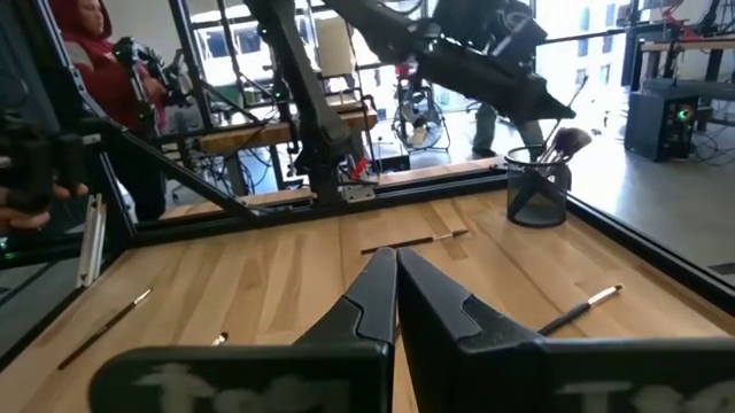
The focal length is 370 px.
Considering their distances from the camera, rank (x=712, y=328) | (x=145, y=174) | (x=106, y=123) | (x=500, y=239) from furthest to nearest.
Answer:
(x=145, y=174)
(x=106, y=123)
(x=500, y=239)
(x=712, y=328)

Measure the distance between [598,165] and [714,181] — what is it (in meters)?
0.698

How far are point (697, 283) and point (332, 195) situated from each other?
0.498m

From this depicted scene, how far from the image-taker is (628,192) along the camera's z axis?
2433mm

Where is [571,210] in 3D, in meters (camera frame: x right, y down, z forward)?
(0.312, 0.010, 0.563)

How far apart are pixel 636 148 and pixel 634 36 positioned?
1224 mm

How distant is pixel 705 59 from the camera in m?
2.905

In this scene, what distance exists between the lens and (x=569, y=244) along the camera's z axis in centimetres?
48.7

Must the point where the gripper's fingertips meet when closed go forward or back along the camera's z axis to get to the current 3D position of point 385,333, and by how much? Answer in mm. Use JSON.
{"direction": "back", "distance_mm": 48}

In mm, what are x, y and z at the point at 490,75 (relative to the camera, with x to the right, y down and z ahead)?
(155, -158, 458)

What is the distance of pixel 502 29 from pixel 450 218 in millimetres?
283

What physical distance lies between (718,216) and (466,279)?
2.394 m

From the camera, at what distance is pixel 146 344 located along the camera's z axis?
41.2 centimetres

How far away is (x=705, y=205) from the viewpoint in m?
2.141

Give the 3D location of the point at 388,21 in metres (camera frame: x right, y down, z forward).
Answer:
(0.031, -0.234, 0.477)

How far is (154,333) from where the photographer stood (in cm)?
43.0

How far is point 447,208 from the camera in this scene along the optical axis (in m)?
0.641

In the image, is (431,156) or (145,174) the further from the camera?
(431,156)

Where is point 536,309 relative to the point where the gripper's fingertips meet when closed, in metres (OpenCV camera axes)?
(0.166, 0.090, 0.274)

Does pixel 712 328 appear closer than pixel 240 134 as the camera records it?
Yes

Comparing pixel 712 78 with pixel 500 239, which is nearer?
pixel 500 239

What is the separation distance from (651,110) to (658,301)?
3.242m

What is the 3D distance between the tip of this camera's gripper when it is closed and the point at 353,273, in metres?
0.390

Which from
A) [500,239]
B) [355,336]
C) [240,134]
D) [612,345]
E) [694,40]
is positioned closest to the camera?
[612,345]

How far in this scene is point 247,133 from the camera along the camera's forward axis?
164.4 cm

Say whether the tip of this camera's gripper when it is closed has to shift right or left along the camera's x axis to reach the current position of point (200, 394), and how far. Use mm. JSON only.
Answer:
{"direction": "left", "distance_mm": 26}

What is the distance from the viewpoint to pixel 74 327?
0.461m
